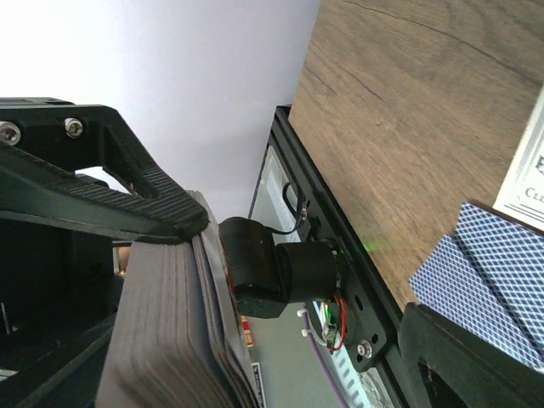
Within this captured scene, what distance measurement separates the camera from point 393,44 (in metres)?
0.281

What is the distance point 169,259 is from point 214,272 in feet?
0.039

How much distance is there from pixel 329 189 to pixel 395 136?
0.122 meters

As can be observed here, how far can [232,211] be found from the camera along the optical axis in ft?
2.354

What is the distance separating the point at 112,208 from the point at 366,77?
29.4cm

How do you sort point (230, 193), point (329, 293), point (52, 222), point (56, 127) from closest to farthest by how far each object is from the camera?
point (52, 222), point (56, 127), point (329, 293), point (230, 193)

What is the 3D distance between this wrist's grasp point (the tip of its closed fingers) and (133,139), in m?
0.083

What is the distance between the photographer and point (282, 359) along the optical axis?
520 millimetres

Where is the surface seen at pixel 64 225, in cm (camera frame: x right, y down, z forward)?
(-5.4, 0.6, 8.6)

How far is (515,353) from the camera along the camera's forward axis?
7.16 inches

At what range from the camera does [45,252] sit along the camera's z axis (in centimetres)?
12.7

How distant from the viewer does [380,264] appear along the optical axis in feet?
0.979

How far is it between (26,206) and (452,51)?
0.841 ft

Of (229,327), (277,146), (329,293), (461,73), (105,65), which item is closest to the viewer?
(229,327)

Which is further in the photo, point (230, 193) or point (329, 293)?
point (230, 193)

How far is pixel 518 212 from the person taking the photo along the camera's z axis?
0.166m

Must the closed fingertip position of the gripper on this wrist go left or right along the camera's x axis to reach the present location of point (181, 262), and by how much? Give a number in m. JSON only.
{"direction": "left", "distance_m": 0.022}

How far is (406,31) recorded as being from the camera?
0.873 feet

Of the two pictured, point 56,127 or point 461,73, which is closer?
point 56,127

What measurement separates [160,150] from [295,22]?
29.7cm

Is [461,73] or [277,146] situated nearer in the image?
[461,73]

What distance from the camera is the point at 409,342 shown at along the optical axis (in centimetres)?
8.9

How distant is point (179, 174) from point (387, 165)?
425 millimetres

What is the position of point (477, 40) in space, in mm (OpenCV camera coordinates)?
(130, -103, 207)

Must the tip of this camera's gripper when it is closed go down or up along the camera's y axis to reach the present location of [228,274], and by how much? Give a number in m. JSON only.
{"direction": "up", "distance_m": 0.017}

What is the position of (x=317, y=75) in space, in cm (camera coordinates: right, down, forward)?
(5.9, -16.1, 41.4)

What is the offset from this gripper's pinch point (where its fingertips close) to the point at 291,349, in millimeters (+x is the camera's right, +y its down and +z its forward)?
(30, 180, 391)
